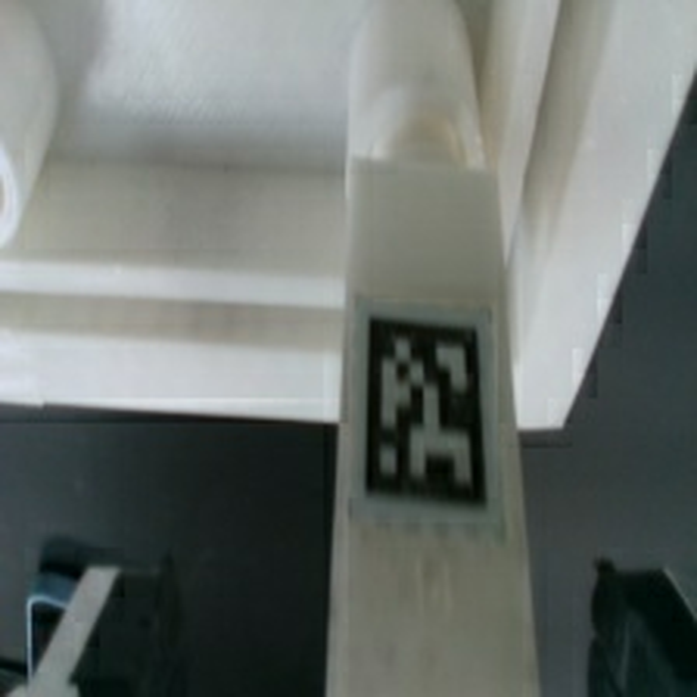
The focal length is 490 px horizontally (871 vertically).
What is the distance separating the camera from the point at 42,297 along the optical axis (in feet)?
0.496

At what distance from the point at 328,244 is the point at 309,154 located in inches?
0.75

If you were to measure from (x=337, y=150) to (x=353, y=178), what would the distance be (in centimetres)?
4.8

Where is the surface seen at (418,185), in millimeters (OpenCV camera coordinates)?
(13, -18, 99)

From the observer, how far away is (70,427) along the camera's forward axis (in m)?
0.230

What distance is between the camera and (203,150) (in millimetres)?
149

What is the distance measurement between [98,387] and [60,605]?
0.598ft

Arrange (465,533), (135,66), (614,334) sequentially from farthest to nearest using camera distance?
(614,334) > (135,66) > (465,533)

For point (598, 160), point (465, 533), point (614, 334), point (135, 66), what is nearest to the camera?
point (465, 533)

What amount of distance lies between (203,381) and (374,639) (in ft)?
0.325

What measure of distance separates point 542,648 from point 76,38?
31.8 centimetres

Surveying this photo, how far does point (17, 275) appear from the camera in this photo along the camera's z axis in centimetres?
13.7

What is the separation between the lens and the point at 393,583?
0.251ft

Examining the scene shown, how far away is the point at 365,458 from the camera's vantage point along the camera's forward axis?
8.3cm

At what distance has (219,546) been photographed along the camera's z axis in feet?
0.902

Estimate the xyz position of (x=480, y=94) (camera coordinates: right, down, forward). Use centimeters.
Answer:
(3.4, -3.8, 13.3)

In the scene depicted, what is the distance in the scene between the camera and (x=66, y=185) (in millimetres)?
145

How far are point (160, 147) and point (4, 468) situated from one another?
0.555 ft

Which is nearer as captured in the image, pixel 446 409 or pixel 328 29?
pixel 446 409

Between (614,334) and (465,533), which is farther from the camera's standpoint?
(614,334)

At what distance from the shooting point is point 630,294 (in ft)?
0.584

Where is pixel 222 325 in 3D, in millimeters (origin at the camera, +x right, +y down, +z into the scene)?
(-40, -3, 150)
